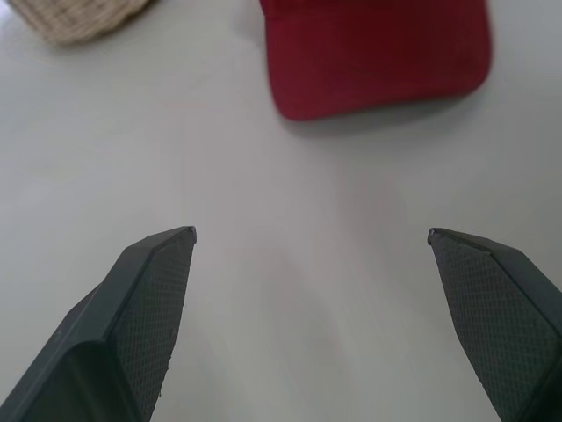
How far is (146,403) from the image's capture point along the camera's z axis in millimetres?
66

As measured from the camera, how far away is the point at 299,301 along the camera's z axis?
0.578 ft

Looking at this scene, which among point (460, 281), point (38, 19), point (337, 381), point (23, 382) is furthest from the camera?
point (38, 19)

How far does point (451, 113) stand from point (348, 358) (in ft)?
0.509

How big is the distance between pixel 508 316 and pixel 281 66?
234 mm

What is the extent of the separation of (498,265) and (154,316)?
0.072 m

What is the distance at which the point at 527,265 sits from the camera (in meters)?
0.071

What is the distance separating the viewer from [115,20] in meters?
0.373

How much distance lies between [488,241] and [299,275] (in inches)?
4.39

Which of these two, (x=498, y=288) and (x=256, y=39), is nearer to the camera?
(x=498, y=288)

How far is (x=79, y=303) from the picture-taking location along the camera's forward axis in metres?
0.063

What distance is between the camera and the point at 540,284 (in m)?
0.066

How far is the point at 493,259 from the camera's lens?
73 mm

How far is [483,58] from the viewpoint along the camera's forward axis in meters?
0.213

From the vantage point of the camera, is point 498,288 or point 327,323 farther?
point 327,323

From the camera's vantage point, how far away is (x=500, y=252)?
75mm

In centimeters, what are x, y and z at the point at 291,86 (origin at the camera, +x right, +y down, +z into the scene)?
(0.8, -9.0, 24.6)

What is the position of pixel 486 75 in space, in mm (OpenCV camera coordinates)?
(127, -85, 211)

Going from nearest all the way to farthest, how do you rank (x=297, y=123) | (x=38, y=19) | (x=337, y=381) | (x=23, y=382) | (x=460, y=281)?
(x=23, y=382), (x=460, y=281), (x=337, y=381), (x=297, y=123), (x=38, y=19)

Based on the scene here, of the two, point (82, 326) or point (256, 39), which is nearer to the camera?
point (82, 326)

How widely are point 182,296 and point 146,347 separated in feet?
0.076

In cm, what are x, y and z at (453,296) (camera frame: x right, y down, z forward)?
(4.5, 2.2, 8.8)
